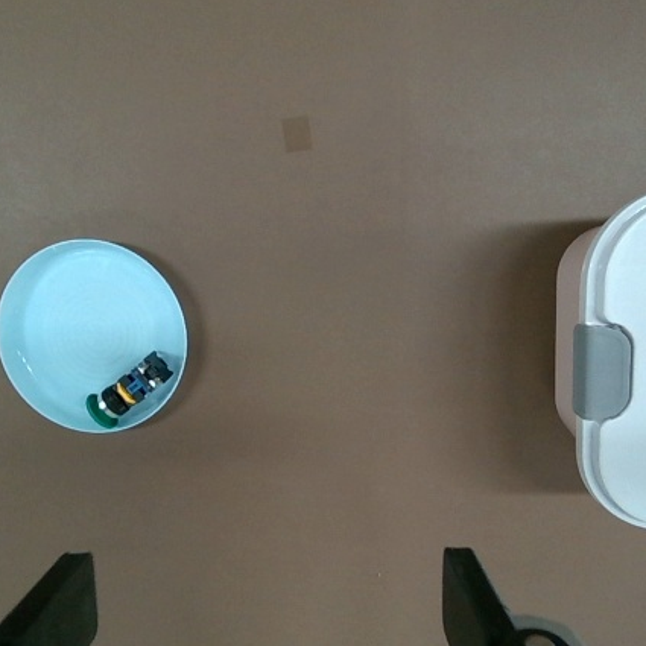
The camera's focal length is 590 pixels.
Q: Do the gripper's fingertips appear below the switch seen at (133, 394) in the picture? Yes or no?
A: Yes
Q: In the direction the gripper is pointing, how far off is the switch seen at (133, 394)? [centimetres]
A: Around 37.1cm
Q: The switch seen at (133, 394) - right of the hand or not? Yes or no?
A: No
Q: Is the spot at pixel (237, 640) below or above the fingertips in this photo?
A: Below
